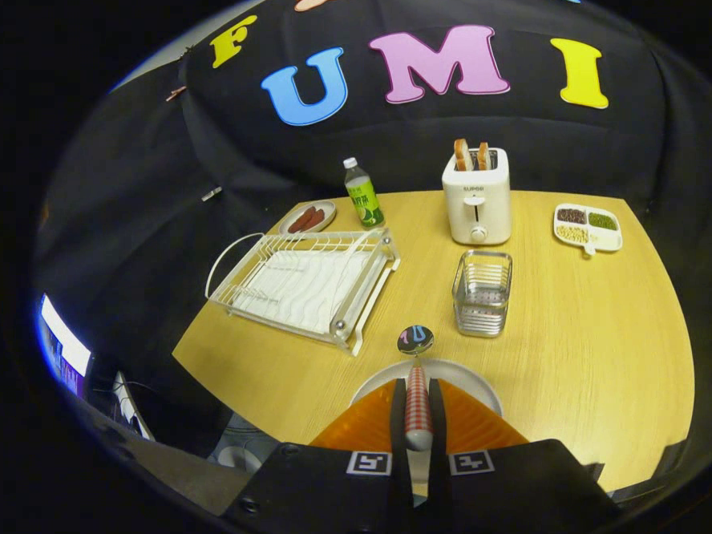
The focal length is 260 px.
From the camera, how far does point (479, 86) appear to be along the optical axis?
1.566 feet

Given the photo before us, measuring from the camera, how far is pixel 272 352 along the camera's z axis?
0.447m

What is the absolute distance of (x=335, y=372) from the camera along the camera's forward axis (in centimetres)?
36.8

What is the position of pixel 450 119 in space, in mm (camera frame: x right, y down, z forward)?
(229, -478, 590)

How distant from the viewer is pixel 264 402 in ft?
1.201

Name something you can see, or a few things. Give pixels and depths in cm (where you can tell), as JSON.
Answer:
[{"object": "spoon", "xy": [416, 381]}, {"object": "plate", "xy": [478, 389], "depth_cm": 25.4}, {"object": "worktop", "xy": [583, 341], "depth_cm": 23.9}, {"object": "dish rack", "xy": [305, 285], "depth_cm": 54.7}]

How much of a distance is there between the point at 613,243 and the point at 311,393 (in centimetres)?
61.9

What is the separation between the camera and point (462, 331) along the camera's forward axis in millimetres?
326

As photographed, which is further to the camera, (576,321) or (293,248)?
(293,248)

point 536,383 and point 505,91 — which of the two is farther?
point 505,91

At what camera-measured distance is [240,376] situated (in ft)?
1.409

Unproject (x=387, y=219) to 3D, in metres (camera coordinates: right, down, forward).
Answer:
(0.077, -0.141, 0.662)

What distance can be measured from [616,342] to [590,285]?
12.5 cm

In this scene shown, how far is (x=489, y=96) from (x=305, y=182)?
0.702 metres

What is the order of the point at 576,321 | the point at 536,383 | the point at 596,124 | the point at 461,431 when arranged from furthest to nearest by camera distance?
the point at 596,124, the point at 576,321, the point at 536,383, the point at 461,431

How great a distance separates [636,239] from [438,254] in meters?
0.445

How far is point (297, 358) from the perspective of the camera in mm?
417

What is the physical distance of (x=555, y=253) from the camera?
37.3 centimetres
